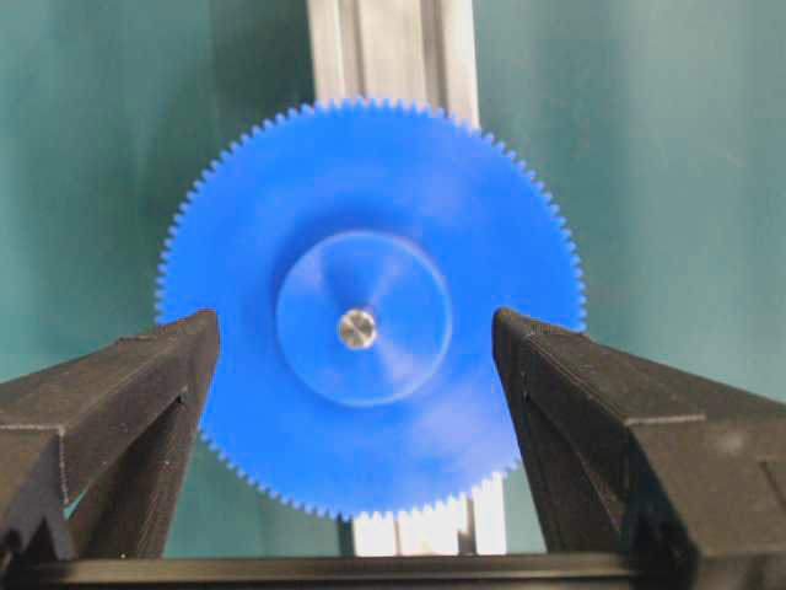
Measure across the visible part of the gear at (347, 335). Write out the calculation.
True span ≈ 14.6 cm
Opposite edges: (271, 494), (451, 121)
Span in pixels = √((451 − 271)² + (494 − 121)²) = 414 px
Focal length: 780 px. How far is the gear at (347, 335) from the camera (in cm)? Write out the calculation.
Depth = focal length × true span / span in pixels = 780 × 14.6 / 414 = 27.5 cm
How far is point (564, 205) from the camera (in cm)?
30.9
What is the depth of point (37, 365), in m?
0.34
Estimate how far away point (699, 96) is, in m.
0.30
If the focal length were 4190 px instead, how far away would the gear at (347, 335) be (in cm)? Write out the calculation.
Depth = focal length × true span / span in pixels = 4190 × 14.6 / 414 = 147.8 cm
